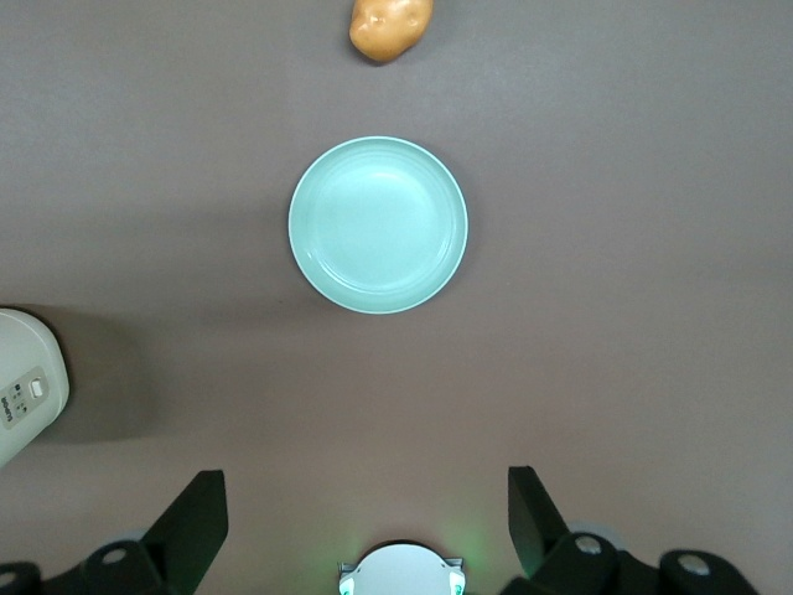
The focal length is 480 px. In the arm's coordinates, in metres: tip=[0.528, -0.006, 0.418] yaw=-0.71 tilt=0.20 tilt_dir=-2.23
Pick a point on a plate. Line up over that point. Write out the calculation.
Plate: at (378, 226)
Where the gripper would land: (390, 229)
Error right in the image ≈ -0.013 m
Error up in the image ≈ 0.005 m
Image right, in the arm's axes = (cos(yaw), sin(yaw)) = (cos(-0.71), sin(-0.71)) = (0.758, -0.652)
Image up, in the arm's axes = (-sin(yaw), cos(yaw)) = (0.652, 0.758)
Move = error right * image right + error up * image up = -0.013 * (0.758, -0.652) + 0.005 * (0.652, 0.758) = (-0.007, 0.012) m
New position = tip + move = (0.528, -0.006) + (-0.007, 0.012) = (0.521, 0.006) m
Distance to move = sqrt((-0.007)^2 + 0.012^2) = 0.014 m
Lined up before the move (within 0.02 m)? 0.014 < 0.02, so yes
